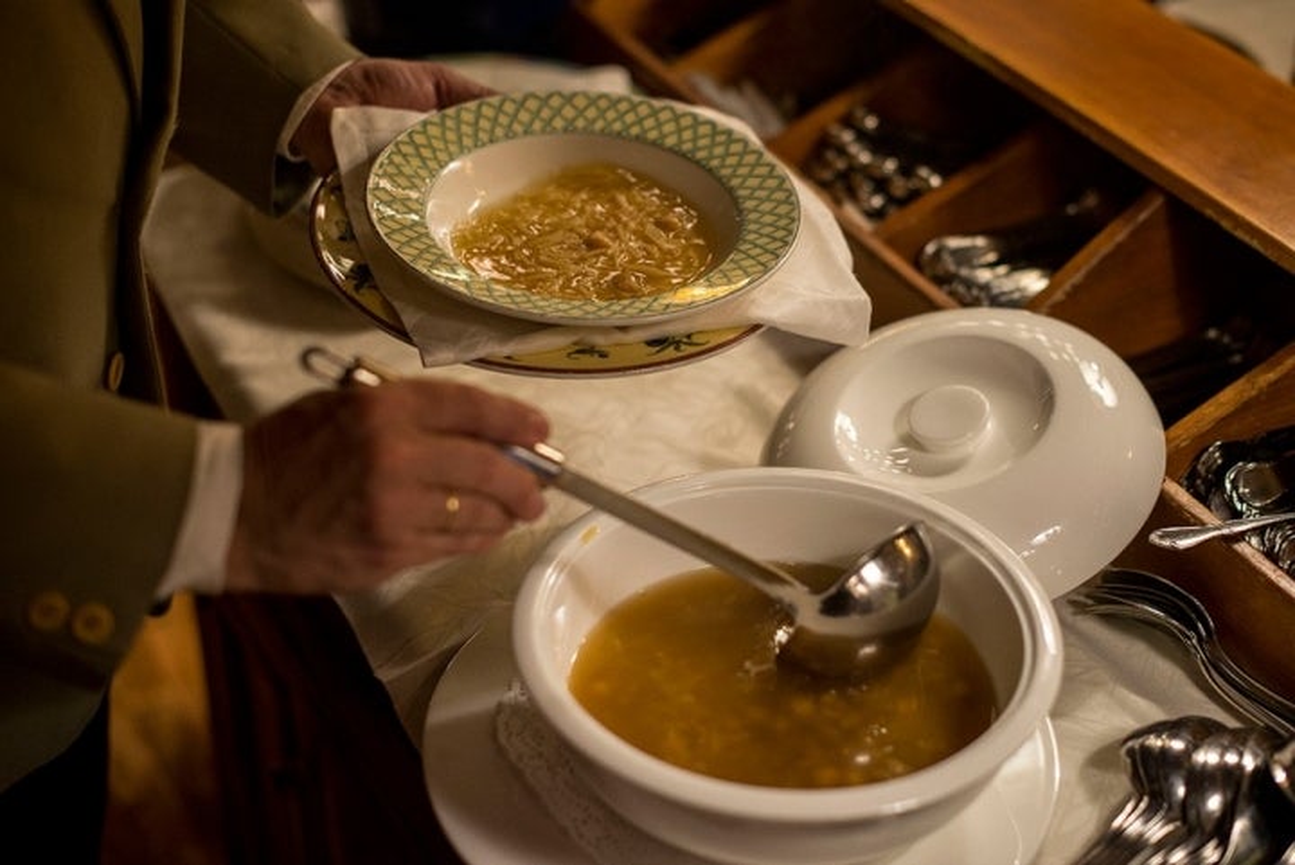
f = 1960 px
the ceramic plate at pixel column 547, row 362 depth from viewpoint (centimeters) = 98
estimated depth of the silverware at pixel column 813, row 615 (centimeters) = 91
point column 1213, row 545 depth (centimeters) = 103
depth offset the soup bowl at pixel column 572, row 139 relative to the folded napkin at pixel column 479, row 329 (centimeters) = 16
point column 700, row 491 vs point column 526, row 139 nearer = point column 700, row 491
